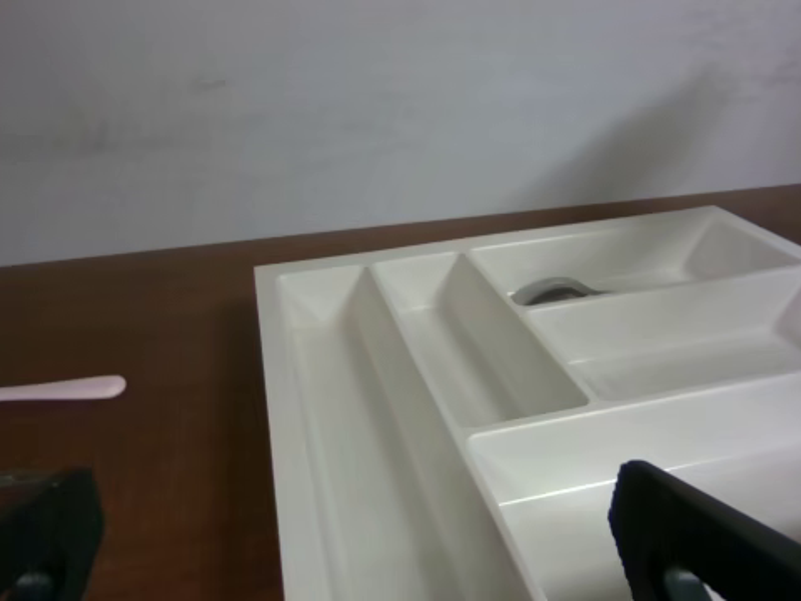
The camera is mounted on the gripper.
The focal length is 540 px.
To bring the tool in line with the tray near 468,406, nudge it right.
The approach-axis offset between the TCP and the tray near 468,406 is 22.3 cm.
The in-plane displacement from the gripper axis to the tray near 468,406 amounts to 7.1 cm to the right and 14.9 cm down.
